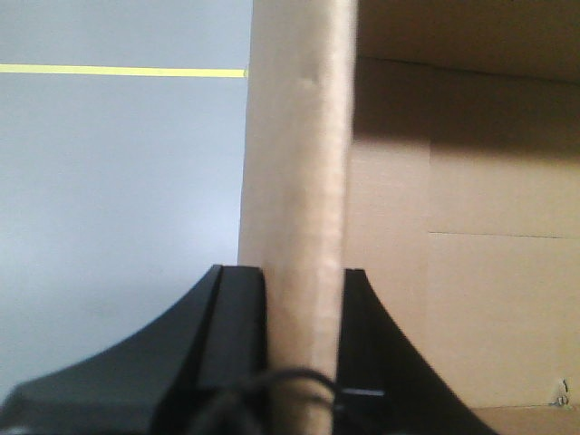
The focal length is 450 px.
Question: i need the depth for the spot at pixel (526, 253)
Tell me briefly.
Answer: 34.6cm from the camera.

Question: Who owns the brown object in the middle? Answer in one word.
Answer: Unknown

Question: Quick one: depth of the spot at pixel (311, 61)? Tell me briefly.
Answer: Approximately 9.2cm.

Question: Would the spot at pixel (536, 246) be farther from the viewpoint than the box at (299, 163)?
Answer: yep

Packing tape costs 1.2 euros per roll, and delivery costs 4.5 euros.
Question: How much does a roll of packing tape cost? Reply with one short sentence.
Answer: A roll of packing tape costs 1.2 euros.

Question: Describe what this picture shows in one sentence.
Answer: A black gripper is at the edge of a brown cardboard box, with a smooth grey surface to the left.

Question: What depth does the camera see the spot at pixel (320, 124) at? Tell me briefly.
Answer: That's 8.4cm.

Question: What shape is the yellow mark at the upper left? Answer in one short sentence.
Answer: It is a thin, straight line.

